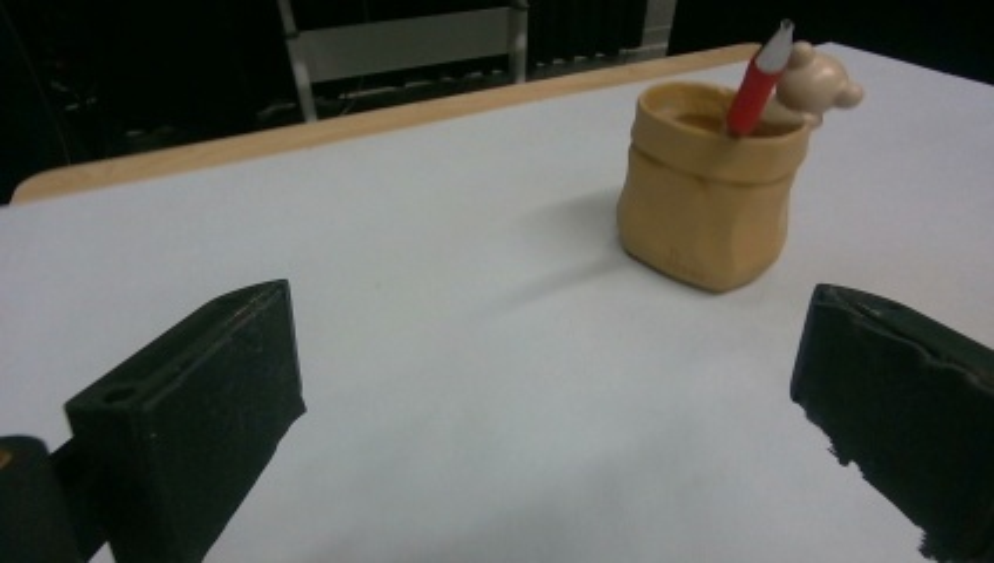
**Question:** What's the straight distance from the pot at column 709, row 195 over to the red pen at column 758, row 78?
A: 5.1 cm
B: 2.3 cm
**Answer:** A

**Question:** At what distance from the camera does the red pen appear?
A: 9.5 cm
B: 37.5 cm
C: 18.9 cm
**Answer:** C

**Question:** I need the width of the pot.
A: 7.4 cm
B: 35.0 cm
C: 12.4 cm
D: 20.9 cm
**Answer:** A

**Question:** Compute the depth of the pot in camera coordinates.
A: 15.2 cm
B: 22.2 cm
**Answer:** B

